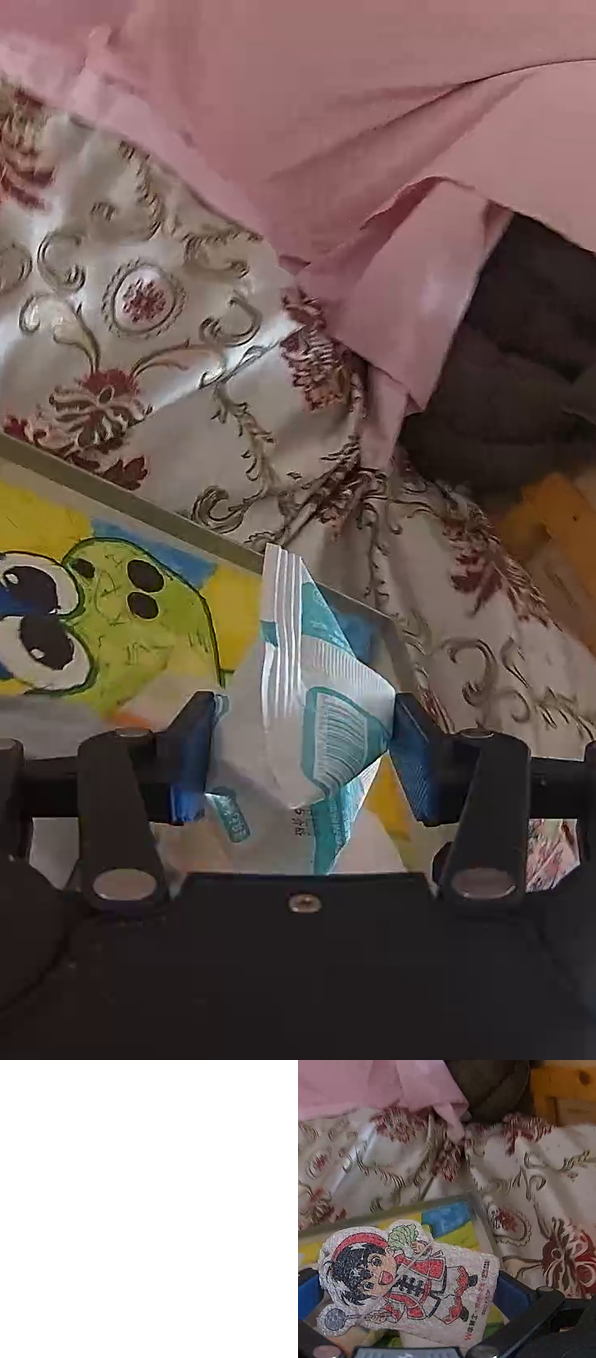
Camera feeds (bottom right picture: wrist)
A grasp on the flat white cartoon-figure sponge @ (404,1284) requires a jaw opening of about 53 millimetres.
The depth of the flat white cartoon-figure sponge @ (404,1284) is 117 millimetres.
